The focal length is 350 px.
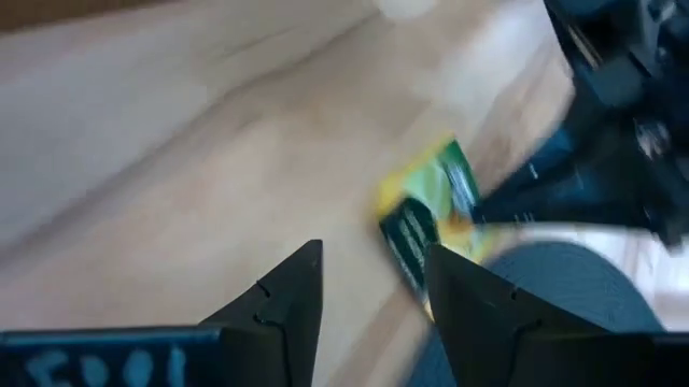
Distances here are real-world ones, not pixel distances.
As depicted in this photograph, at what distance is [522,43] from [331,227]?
9.42 inches

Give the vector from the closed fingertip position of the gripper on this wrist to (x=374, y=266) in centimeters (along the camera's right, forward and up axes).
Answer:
(0.1, 3.4, -1.0)

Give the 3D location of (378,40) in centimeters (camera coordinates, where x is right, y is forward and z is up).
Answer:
(1.6, 17.8, 8.0)

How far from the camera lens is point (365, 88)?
165 mm

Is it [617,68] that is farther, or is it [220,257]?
[617,68]

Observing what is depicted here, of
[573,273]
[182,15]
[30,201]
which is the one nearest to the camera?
[30,201]

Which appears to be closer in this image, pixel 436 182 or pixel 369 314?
pixel 369 314

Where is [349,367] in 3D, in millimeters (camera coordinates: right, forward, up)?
(1, 127, -63)

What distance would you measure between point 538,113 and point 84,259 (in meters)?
0.283

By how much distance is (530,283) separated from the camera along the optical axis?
0.201 m

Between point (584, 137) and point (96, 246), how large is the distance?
18.9cm

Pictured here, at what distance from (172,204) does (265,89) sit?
0.185 feet

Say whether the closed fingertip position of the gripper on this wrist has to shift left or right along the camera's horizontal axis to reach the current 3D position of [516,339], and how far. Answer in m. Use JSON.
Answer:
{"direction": "right", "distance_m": 0.019}

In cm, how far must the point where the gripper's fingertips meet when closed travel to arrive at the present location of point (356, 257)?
3.2

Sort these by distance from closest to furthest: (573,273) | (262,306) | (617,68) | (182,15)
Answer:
(262,306) < (182,15) < (617,68) < (573,273)

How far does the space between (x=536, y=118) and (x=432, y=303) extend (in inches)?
8.44

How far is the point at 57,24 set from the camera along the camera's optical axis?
10.1cm

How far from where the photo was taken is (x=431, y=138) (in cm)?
18.3

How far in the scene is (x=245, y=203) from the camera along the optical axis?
0.394 ft

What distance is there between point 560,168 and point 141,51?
17.5 centimetres

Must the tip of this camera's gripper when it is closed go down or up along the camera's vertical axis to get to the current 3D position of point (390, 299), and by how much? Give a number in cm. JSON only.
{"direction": "down", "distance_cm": 2.4}

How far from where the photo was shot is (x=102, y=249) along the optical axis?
0.311 feet

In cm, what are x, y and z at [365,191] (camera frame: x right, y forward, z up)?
(0.8, 15.0, 0.2)

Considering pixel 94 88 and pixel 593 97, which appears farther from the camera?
pixel 593 97

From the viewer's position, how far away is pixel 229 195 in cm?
11.8

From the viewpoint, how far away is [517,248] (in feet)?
0.667

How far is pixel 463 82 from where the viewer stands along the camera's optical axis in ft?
0.697
